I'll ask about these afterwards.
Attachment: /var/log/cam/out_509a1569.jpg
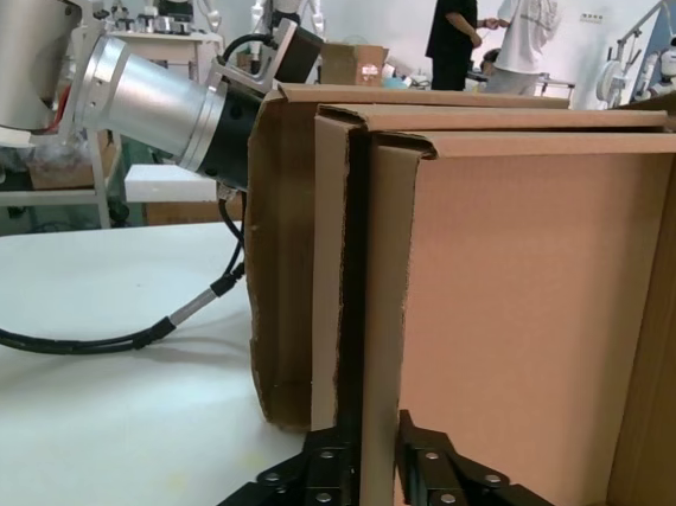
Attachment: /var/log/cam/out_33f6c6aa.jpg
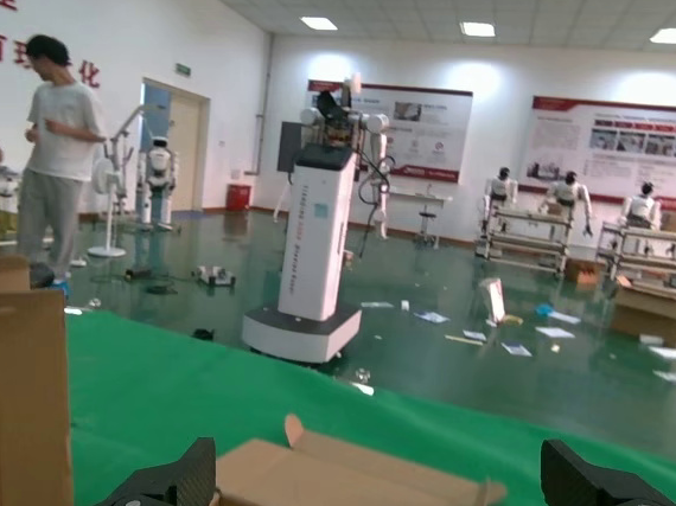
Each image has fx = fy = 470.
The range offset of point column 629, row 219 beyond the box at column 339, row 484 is 5881 millimeters.
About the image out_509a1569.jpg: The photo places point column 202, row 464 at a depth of 320 millimeters.
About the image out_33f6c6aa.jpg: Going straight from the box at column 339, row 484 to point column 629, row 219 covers 7185 millimeters.
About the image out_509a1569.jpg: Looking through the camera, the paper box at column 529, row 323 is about 244 millimeters away.
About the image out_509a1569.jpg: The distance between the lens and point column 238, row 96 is 365 millimeters.
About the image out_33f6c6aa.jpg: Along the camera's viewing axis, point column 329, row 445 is 619 millimeters out.
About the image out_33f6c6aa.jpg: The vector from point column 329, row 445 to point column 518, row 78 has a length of 7636 millimeters.
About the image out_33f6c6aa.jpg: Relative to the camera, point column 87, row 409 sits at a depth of 632 millimeters.
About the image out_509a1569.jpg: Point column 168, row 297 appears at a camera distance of 505 millimeters.
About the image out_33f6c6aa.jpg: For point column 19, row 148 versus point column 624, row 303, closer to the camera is point column 624, row 303.
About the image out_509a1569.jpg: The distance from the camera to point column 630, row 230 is 246 millimeters.
